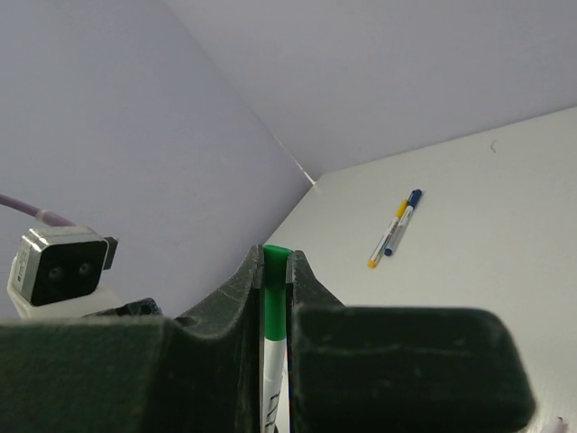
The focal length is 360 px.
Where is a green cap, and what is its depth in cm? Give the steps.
Pixel: (275, 254)
Endpoints: (277, 246), (277, 340)
Size in the image = 340 - 246 = 94 px
Physical size ≈ 3.7 cm
Depth = focal length × physical size / size in the image = 360 × 3.7 / 94 = 14.2 cm
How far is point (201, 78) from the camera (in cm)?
86.0
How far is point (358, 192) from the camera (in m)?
0.74
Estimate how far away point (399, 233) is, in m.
0.54
